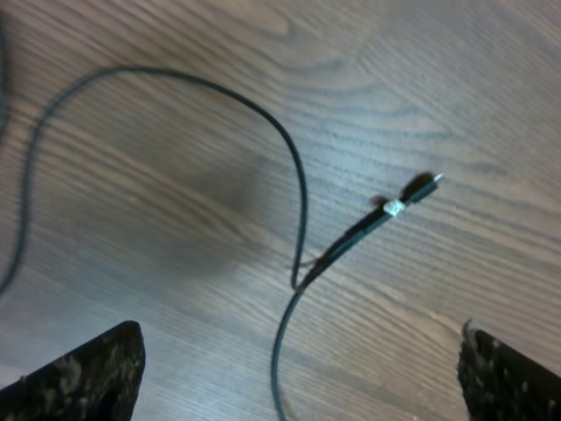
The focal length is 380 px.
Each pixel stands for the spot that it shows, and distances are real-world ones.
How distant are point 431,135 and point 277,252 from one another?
0.444 ft

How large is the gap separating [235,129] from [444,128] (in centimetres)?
14.5

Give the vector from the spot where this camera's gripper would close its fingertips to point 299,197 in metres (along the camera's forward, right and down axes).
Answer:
(0.163, 0.008, -0.043)

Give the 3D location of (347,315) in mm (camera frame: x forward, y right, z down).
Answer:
(276, 50, 77)

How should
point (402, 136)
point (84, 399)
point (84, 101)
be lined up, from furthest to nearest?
point (402, 136)
point (84, 101)
point (84, 399)

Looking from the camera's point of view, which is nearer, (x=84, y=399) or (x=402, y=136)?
(x=84, y=399)

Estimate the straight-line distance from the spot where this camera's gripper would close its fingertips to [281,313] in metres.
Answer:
0.181

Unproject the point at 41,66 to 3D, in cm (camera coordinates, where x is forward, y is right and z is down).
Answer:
(23.1, -14.0, -8.5)

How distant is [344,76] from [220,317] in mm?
184

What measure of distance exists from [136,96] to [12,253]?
0.411 feet

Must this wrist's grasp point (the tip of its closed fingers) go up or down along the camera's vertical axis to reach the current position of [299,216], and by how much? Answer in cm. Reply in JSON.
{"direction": "up", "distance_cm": 2.9}

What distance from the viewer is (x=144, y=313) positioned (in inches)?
10.32

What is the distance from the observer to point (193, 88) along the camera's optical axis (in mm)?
241

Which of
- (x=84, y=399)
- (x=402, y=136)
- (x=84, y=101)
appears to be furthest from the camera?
(x=402, y=136)

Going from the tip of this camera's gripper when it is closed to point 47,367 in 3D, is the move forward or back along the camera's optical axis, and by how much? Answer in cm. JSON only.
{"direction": "back", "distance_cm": 2.3}

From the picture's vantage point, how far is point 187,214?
0.253 m

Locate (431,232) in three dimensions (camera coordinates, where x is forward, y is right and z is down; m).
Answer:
(0.271, 0.111, 0.016)

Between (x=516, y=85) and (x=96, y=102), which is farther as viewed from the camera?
(x=516, y=85)

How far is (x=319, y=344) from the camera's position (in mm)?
278

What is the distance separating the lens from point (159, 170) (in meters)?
0.247

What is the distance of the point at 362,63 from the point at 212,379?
243 millimetres

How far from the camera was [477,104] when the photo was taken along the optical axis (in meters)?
0.259

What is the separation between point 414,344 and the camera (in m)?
0.286

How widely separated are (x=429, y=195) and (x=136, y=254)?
0.674 ft

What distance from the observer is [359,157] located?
10.13 inches

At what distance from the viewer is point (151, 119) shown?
24.2 centimetres

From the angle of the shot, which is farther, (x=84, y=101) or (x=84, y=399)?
(x=84, y=101)
